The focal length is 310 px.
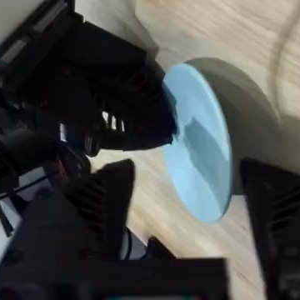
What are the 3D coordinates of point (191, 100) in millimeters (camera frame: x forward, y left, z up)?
(211, -29, 35)

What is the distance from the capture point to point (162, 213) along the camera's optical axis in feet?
1.147

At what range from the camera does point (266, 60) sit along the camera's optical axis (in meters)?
0.173

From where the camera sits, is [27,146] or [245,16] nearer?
[245,16]

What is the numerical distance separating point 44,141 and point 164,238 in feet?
0.751

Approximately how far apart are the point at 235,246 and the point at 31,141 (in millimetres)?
323

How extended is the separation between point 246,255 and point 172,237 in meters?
0.109

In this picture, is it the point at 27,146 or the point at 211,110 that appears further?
the point at 27,146

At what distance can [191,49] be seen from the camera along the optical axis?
211mm

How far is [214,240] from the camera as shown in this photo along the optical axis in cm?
29.7

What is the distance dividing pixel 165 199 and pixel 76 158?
0.164m

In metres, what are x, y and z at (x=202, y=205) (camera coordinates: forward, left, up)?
(0.222, -0.038, -0.041)

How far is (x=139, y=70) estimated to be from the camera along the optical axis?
233 mm

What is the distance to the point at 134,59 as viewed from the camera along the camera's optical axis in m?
0.232

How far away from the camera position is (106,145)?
21.3cm

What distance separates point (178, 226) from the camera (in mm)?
335

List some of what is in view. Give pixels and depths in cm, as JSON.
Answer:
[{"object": "plate", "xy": [199, 146], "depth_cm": 22.1}]

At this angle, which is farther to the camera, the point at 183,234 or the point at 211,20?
the point at 183,234
